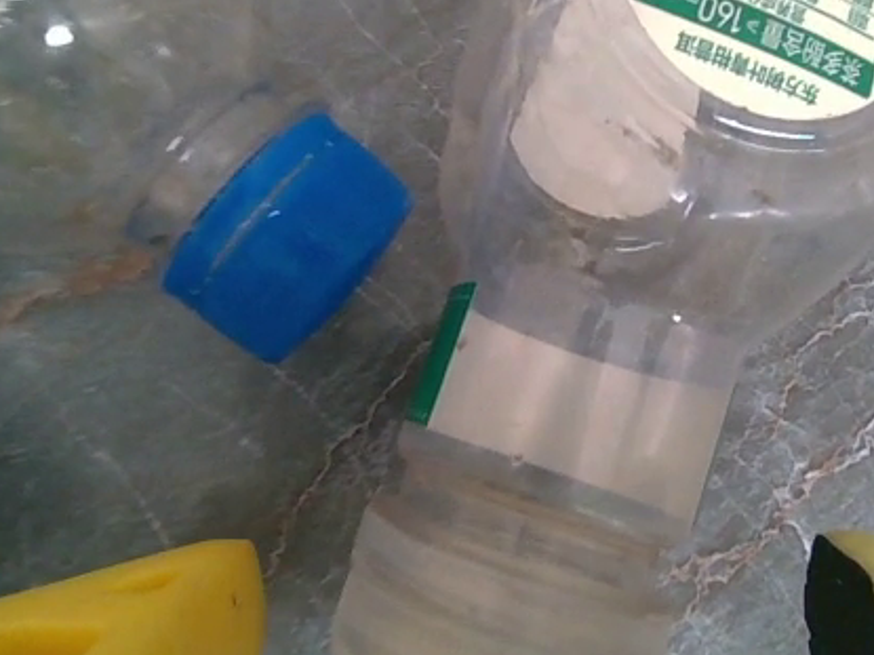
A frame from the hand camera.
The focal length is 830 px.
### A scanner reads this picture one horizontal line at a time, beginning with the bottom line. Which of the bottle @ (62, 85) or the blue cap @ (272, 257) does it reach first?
the blue cap

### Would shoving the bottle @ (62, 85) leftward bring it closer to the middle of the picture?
no

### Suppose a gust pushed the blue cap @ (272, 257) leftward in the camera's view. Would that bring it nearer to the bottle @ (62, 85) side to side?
yes

